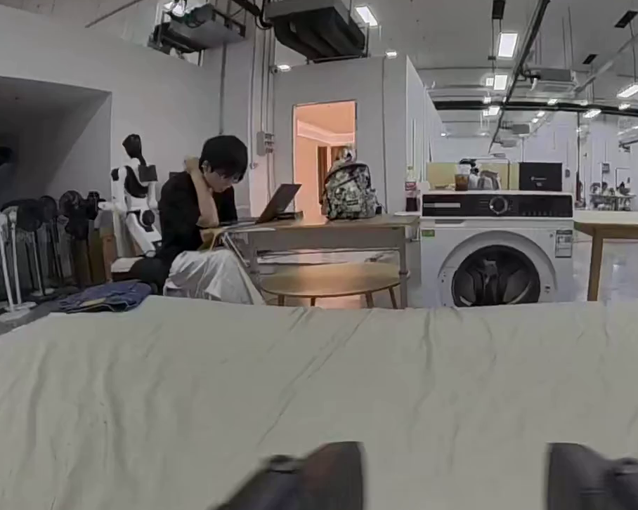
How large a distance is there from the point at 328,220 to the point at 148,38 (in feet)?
18.742

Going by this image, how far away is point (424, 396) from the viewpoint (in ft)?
1.733

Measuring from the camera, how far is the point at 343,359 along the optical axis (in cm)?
69.8

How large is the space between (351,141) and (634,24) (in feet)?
21.917

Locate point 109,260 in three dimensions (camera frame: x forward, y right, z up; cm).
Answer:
(475.4, -268.5, -3.8)

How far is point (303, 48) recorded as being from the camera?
584.2 centimetres

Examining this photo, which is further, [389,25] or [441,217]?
[389,25]

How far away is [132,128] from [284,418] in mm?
5548

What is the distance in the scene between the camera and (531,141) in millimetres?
6935

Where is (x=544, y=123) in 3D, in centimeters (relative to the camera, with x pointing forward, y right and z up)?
(675.8, 429.0, 271.4)

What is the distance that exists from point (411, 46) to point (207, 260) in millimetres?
7722

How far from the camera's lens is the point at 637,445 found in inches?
12.32

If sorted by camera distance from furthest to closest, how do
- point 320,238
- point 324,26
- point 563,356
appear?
point 324,26 > point 320,238 > point 563,356

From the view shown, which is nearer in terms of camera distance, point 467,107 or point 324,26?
point 324,26

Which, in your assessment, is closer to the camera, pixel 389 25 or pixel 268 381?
pixel 268 381

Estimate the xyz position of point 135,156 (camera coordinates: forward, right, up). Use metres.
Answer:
(3.812, -1.896, 0.963)

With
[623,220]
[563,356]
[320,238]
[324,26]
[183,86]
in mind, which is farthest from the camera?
[183,86]

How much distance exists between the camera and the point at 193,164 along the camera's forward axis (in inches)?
72.21

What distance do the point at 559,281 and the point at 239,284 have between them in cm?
136.0

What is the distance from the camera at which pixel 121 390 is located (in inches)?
24.56

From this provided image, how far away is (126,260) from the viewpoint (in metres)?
3.870

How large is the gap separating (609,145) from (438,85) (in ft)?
12.513

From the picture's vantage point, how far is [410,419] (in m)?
0.479
